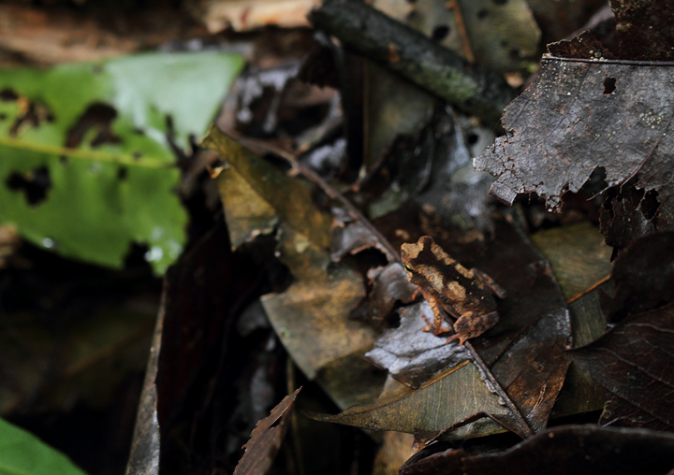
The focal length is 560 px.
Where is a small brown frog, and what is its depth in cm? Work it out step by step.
Position in the image: (451, 290)
Opposite edges: (406, 244), (489, 328)
Apparent size = sqrt((489 - 406)**2 + (328 - 244)**2) = 118 px
Actual size ~ 2.2 cm
Distance from the camera = focal length * actual size / apparent size = 560 * 2.2 / 118 = 10.4 cm
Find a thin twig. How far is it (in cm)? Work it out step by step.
Position in the image: (323, 187)
Opposite edges: (229, 131), (400, 258)
Apparent size = sqrt((400 - 229)**2 + (258 - 131)**2) = 213 px
Actual size ~ 5.3 cm
Distance from the camera = focal length * actual size / apparent size = 560 * 5.3 / 213 = 13.9 cm
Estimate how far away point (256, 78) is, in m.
0.18
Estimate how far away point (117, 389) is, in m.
0.17
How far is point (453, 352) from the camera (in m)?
0.10
